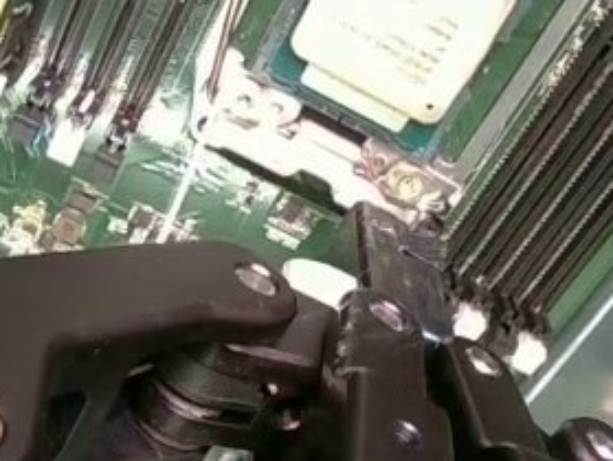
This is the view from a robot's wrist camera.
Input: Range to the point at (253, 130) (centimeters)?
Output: 22.0 centimeters.
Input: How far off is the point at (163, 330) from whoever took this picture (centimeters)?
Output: 9.7 centimeters.
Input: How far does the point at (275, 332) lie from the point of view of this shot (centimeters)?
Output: 11.5 centimeters.
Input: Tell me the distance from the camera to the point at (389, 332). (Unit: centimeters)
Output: 11.8 centimeters.
